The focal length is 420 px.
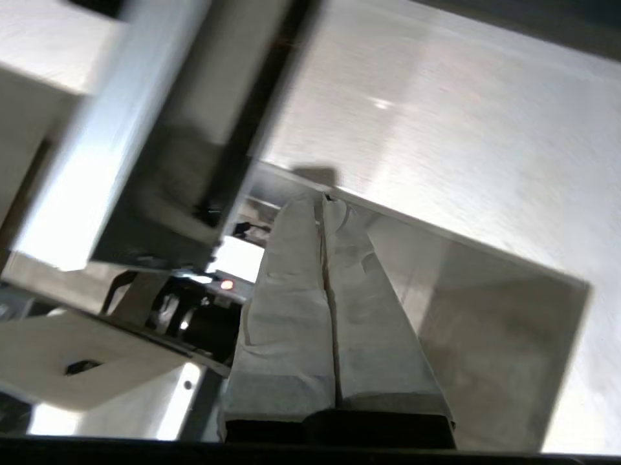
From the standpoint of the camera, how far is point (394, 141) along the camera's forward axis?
0.47 metres

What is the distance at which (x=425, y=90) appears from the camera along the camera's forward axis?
0.47 m

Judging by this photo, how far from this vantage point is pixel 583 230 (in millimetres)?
451

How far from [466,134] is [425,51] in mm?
107

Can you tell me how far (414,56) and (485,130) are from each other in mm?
115

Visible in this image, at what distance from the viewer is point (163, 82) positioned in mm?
179

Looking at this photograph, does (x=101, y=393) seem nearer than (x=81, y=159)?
No

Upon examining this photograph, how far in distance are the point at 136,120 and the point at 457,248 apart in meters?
0.37

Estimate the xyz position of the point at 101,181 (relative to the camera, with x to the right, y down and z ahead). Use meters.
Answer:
(-0.089, -0.022, 0.169)

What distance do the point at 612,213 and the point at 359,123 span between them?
27.7 cm

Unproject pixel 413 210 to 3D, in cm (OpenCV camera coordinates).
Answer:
(11.0, -2.3, 45.9)

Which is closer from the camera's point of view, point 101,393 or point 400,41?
point 101,393

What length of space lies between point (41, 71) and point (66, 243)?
432mm

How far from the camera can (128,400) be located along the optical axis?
0.32 m

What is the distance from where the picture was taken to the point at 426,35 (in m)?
0.48

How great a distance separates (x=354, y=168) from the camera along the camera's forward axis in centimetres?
46.5

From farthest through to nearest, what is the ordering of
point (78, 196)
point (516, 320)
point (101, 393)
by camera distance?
point (516, 320), point (101, 393), point (78, 196)

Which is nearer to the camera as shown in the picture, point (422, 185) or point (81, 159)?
point (81, 159)

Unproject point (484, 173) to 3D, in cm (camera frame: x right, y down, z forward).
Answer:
(18.5, -6.4, 46.2)

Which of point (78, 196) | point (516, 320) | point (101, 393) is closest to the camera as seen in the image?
point (78, 196)

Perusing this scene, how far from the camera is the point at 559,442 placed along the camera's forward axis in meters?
0.44

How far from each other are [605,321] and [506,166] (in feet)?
0.60

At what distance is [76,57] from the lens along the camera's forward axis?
483 mm
